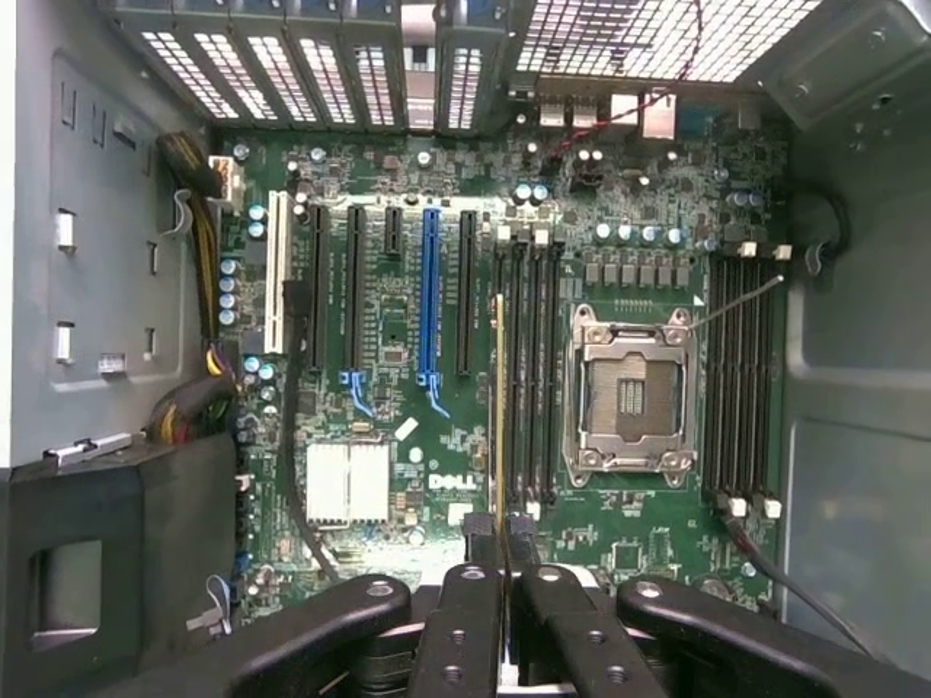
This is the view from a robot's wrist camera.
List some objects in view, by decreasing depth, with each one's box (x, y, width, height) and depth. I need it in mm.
black memory slot: [746, 265, 19, 227]; 328 mm
black memory slot: [720, 259, 19, 235]; 326 mm
black memory slot: [756, 260, 22, 234]; 325 mm
black memory slot: [706, 257, 20, 236]; 325 mm
black memory slot: [730, 260, 22, 236]; 324 mm
silver CPU socket: [563, 305, 135, 182]; 324 mm
black memory slot: [522, 250, 24, 250]; 320 mm
green computer motherboard: [223, 113, 565, 508]; 320 mm
black memory slot: [503, 241, 24, 262]; 320 mm
black memory slot: [455, 211, 22, 164]; 313 mm
black memory slot: [343, 205, 24, 164]; 310 mm
blue expansion slot: [416, 208, 33, 211]; 310 mm
black memory slot: [384, 206, 19, 53]; 310 mm
black memory slot: [305, 205, 25, 167]; 307 mm
black cable bundle: [723, 518, 169, 145]; 307 mm
white expansion slot: [265, 192, 27, 163]; 301 mm
black cable bundle: [790, 180, 62, 83]; 299 mm
black cable bundle: [278, 281, 61, 301]; 295 mm
black cable bundle: [156, 132, 65, 208]; 246 mm

